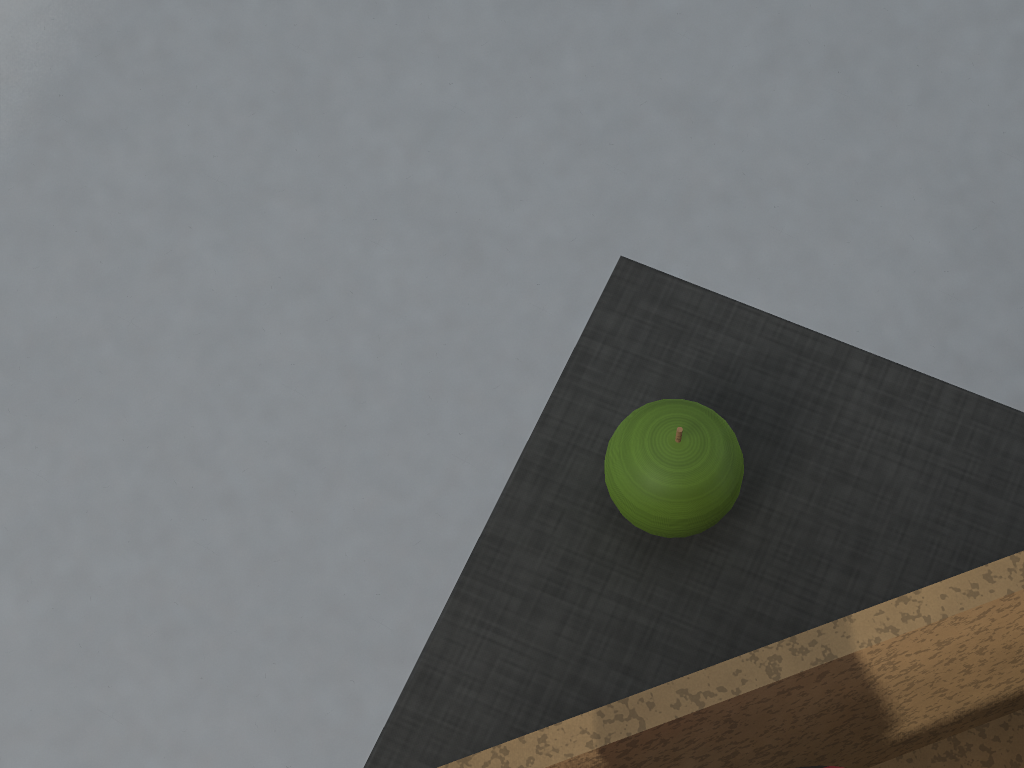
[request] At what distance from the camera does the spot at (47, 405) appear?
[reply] About 178.9 centimetres
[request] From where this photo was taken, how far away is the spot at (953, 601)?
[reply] About 78.5 centimetres
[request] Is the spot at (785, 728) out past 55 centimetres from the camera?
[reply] Yep
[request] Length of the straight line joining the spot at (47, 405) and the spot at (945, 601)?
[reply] About 113.4 centimetres
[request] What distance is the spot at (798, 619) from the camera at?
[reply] About 96.3 centimetres
